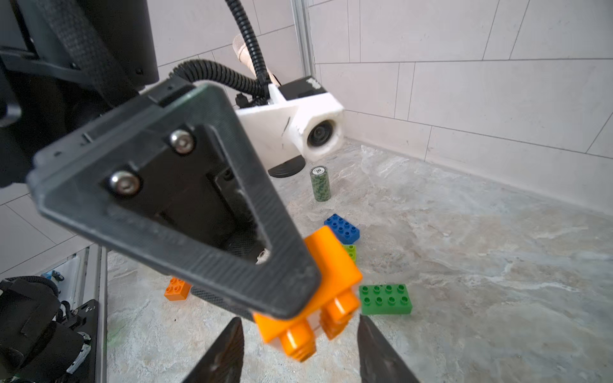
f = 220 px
(1) Discarding the one that sits lower in the picture, which of the green brick near 386,299 or the upright cylinder near 319,183 is kept?
Solution: the upright cylinder
(2) If the gripper sweeps from the far right of the camera view to the far left, does it pass the upright cylinder near 319,183 after or before passing its current position?
Solution: before
